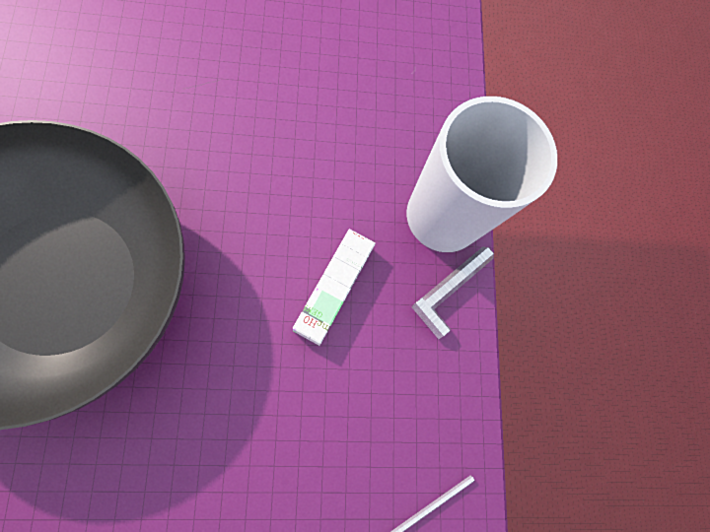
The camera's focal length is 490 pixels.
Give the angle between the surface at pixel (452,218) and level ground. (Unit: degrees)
87

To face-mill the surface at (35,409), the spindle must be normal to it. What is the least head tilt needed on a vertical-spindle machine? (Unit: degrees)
53

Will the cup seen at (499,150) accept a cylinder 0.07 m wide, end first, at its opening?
No.

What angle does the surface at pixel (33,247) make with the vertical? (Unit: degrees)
90

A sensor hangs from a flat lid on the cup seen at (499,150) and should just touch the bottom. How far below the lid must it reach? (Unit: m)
0.08

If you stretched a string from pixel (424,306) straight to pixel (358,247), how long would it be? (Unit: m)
0.05

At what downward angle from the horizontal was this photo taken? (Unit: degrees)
74

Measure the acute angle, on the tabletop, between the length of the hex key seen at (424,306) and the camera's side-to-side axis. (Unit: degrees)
40

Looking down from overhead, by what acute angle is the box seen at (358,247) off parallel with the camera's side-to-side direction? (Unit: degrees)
62

